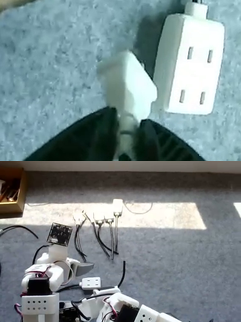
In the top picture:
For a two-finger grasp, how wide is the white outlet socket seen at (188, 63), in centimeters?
Around 3.2 cm, I'd say.

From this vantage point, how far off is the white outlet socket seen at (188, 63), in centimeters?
Its depth is about 17.9 cm.

